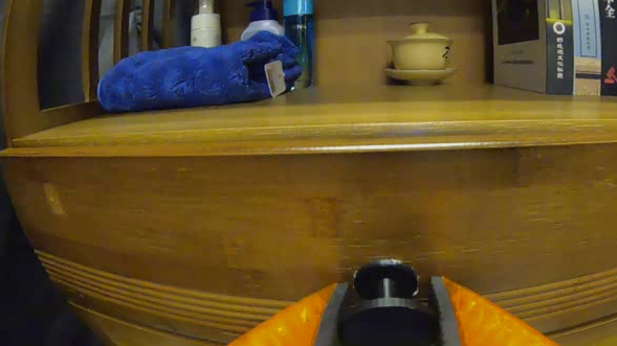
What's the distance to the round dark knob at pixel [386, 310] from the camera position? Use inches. 4.5in
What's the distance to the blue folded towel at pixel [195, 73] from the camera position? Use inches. 10.2in
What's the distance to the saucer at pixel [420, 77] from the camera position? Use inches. 15.1in
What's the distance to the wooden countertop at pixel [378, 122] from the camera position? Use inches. 5.7in
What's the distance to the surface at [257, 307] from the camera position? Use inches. 6.7in
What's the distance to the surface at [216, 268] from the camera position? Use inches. 6.6in
